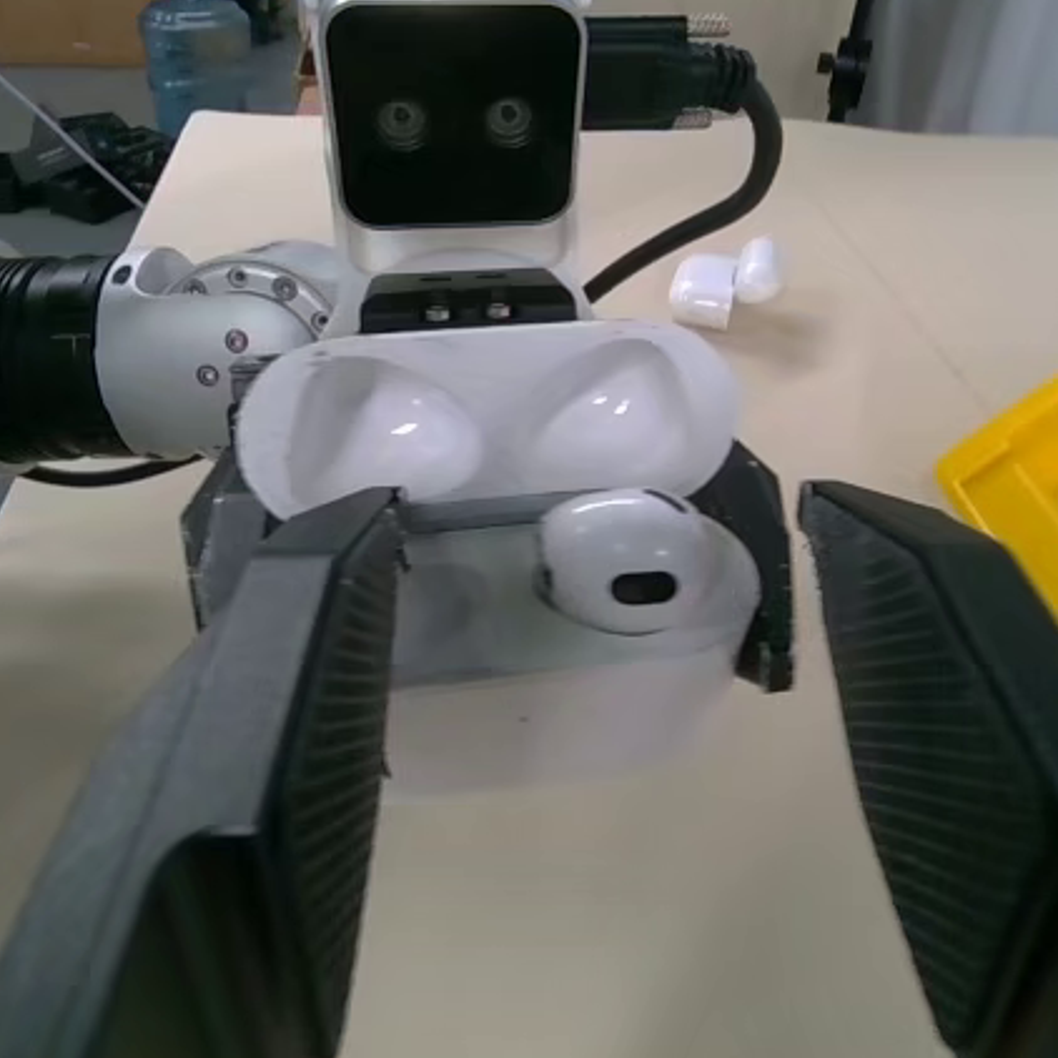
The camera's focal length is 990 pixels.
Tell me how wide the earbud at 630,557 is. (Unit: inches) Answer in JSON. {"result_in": 0.8}
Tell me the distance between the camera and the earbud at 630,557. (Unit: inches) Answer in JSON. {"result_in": 4.2}
